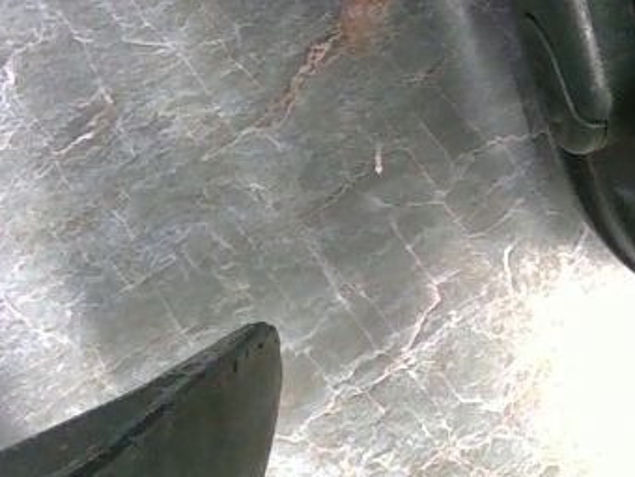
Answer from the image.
the surface at [395, 367] depth estimate = 216 mm
the surface at [594, 416] depth estimate = 224 mm
the surface at [221, 393] depth estimate = 124 mm
the surface at [607, 116] depth estimate = 125 mm
the surface at [36, 378] depth estimate = 207 mm
the surface at [365, 201] depth estimate = 208 mm
the surface at [219, 264] depth from viewpoint = 207 mm
range the surface at [395, 367] to the surface at [594, 416] = 62 mm
